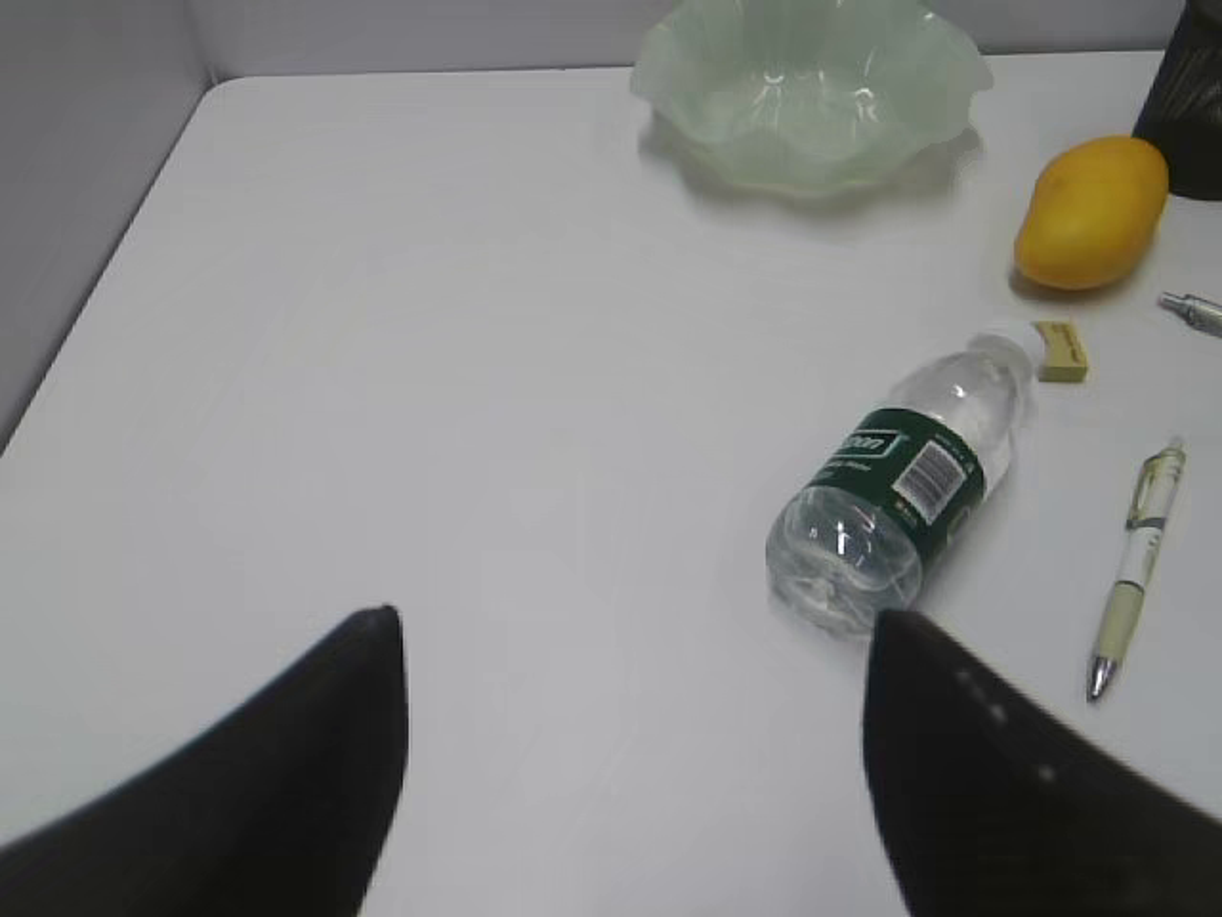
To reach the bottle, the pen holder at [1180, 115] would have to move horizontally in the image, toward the left.
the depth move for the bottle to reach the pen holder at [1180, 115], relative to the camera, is farther
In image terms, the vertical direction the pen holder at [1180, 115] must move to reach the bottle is down.
